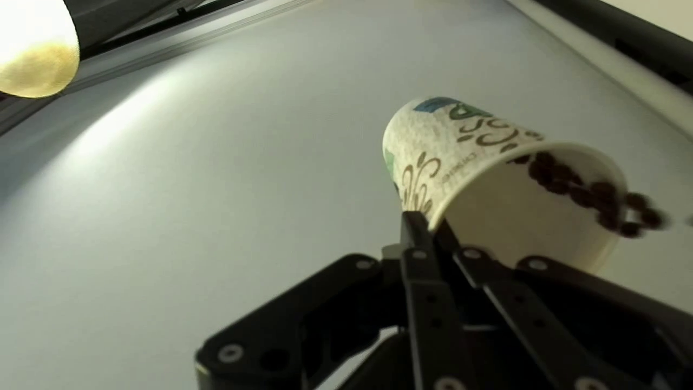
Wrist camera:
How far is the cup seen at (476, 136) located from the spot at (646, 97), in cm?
43cm
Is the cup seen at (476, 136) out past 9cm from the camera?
Yes
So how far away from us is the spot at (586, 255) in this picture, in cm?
18cm
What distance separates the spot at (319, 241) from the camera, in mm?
445mm
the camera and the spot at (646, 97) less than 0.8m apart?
Yes
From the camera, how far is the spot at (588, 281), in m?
0.11m
